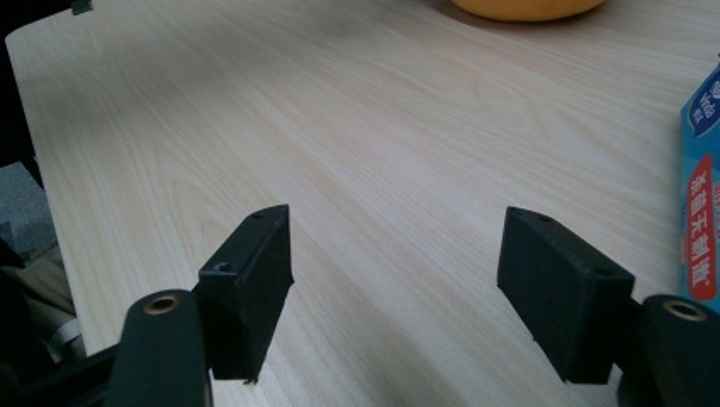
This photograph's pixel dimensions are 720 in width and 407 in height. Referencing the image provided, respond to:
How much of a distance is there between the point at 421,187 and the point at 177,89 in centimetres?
21.5

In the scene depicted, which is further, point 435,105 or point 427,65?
point 427,65

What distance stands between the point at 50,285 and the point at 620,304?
1.262ft

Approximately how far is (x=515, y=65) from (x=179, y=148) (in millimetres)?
223

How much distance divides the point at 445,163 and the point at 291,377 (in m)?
0.12

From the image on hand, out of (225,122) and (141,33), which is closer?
(225,122)

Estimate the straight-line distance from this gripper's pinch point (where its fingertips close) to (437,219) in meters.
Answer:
0.07

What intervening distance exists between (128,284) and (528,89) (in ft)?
0.79

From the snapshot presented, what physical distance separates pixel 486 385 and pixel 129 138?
260mm

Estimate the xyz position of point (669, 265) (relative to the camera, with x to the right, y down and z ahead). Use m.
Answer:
(0.119, 0.024, 0.141)

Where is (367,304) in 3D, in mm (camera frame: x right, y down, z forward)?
(3, 41, 150)

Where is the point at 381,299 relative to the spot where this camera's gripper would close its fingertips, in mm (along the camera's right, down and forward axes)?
(0, 33, 38)

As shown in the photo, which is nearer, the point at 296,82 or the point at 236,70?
the point at 296,82

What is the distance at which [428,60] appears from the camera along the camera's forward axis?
0.841ft

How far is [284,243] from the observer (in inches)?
3.69

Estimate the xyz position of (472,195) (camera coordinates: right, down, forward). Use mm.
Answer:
(54, -4, 176)

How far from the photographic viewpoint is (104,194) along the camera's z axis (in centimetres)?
21.9

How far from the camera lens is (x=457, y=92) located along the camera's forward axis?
229 millimetres

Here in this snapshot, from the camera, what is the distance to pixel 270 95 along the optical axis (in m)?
0.26

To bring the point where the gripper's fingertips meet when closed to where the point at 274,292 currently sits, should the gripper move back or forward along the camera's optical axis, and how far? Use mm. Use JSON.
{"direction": "back", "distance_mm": 25}

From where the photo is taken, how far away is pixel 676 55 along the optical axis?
0.22 m

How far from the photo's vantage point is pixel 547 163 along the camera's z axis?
182 millimetres

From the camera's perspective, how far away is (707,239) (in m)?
0.12

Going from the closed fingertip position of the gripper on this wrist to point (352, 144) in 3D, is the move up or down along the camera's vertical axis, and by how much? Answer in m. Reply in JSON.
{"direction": "up", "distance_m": 0.040}

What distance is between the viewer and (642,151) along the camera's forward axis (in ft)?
0.58

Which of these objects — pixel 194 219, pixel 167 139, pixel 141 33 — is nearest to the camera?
pixel 194 219

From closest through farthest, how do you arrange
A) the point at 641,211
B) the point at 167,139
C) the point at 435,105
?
the point at 641,211, the point at 435,105, the point at 167,139
